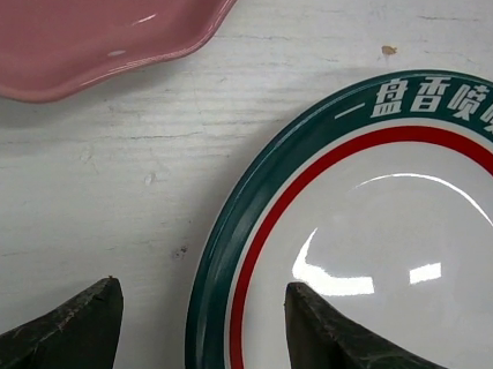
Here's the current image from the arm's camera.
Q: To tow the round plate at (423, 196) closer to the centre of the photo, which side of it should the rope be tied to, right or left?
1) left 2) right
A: 1
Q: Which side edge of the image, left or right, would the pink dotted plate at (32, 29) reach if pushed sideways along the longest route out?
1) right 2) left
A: 1
